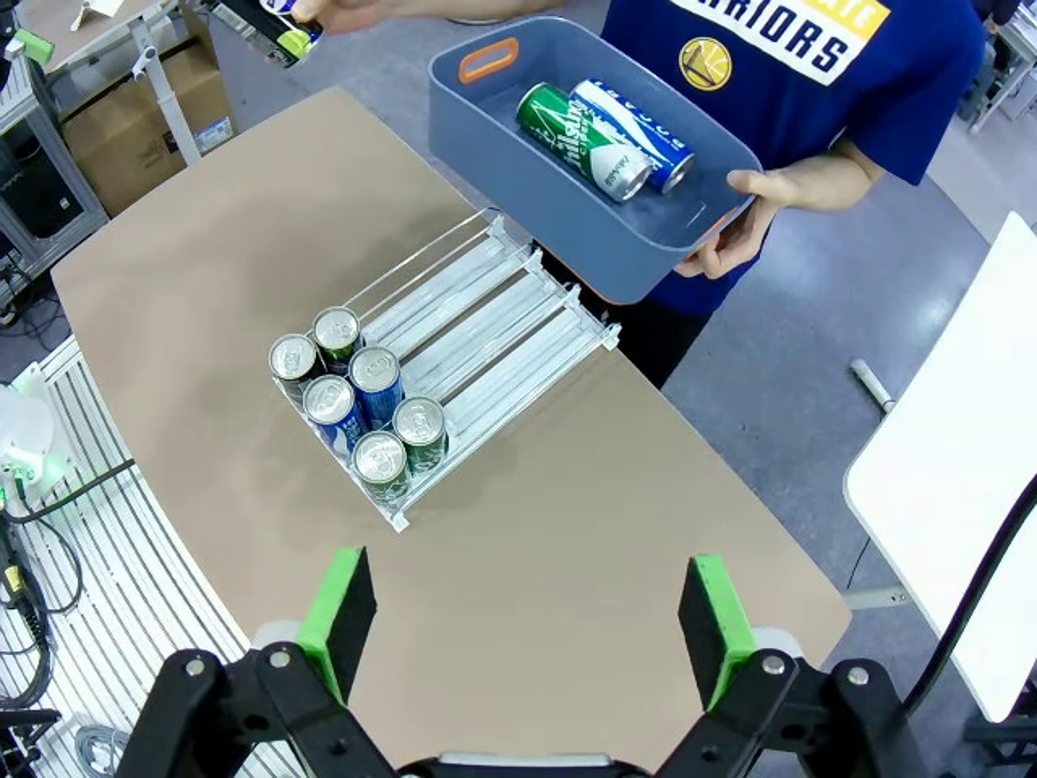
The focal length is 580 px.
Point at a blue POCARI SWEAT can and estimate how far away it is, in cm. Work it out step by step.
Pixel: (329, 404)
Endpoints: (318, 426), (354, 400)
Size in pixels = sqrt((354 - 318)^2 + (426 - 400)^2) = 44 px
Real size: about 4.4 cm
Distance = focal length * real size / size in pixels = 580 * 4.4 / 44 = 58.0 cm
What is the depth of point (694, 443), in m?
0.737
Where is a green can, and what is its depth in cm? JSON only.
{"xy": [556, 120], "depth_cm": 50.1}
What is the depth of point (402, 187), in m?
0.826
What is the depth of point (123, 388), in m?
0.671
